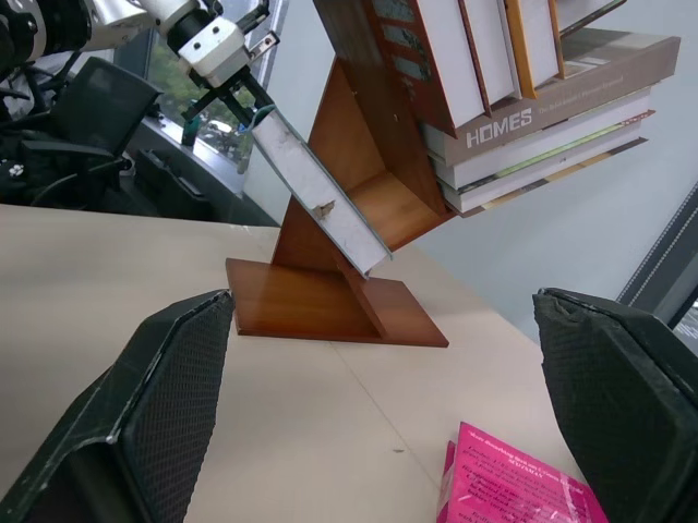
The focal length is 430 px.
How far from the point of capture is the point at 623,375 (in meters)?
0.07

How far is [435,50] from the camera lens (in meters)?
0.30

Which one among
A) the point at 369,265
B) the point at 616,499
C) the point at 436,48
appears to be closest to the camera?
the point at 616,499

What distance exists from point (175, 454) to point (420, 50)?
31.4cm

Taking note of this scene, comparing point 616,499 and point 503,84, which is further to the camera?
point 503,84

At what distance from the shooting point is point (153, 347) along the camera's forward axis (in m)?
0.07

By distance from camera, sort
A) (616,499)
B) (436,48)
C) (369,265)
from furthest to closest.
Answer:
(369,265), (436,48), (616,499)

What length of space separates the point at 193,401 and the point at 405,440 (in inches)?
14.31

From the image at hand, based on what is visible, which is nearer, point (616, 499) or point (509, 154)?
point (616, 499)

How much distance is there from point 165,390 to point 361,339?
0.46 metres

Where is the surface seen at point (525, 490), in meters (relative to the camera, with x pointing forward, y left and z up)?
(0.336, -0.144, -0.182)

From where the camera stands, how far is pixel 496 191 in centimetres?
41.0

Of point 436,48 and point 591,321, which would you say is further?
point 436,48

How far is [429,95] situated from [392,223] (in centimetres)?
18.5

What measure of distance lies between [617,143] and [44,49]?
517 millimetres

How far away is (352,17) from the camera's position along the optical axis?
0.38 meters

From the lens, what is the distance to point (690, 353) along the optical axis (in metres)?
0.07

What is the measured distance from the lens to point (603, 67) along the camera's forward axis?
1.184 ft

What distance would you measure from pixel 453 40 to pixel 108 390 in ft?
1.03

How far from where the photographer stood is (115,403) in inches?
2.40

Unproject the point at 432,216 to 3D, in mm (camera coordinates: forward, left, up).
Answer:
(475, -98, 50)

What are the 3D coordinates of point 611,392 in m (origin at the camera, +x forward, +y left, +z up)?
(0.072, -0.045, -0.022)

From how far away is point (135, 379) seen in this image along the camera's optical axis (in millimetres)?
64
